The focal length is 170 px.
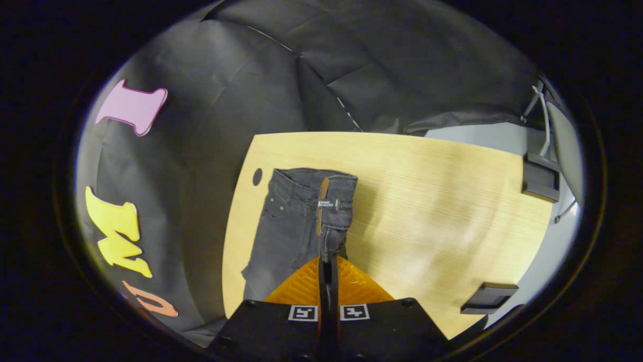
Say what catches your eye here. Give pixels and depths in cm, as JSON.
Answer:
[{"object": "pale wooden desk", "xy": [437, 204], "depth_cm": 17.5}, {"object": "dark jeans", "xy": [283, 230], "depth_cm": 34.2}]

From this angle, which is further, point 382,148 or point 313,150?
point 313,150

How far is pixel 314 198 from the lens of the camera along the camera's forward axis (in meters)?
0.298

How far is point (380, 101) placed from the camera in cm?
74.4

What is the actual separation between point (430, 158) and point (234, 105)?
0.591 meters

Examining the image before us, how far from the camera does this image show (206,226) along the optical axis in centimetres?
51.5

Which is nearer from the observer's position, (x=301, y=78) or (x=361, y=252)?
(x=361, y=252)

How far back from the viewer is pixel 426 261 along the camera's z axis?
0.165 m

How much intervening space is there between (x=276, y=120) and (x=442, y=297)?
717 mm

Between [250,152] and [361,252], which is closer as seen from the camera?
[361,252]

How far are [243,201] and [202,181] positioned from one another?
0.566 feet

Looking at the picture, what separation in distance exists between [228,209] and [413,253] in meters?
0.626

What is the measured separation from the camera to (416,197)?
0.198 meters

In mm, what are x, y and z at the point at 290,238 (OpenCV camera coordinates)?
(-63, 130, 322)

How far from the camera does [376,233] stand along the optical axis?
0.221 metres

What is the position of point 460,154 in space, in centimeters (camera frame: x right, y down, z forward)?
(17.9, -4.2, 16.5)

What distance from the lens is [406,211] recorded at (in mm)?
202

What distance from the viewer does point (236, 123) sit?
0.516 metres
